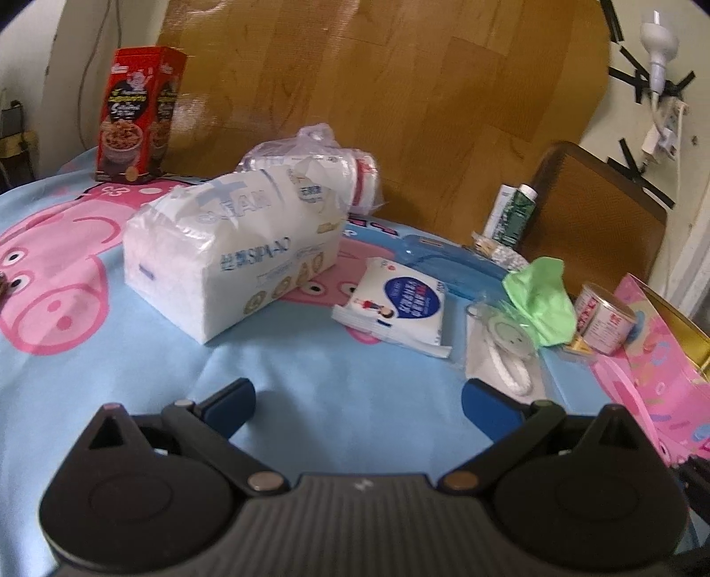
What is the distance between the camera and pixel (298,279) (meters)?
0.227 meters.
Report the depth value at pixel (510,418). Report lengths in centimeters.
10.1 centimeters.
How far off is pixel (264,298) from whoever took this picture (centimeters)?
19.3 centimeters.
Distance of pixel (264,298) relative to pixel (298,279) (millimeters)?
39 millimeters.
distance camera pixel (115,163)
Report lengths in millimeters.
313 millimeters.
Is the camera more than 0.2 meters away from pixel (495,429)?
No.
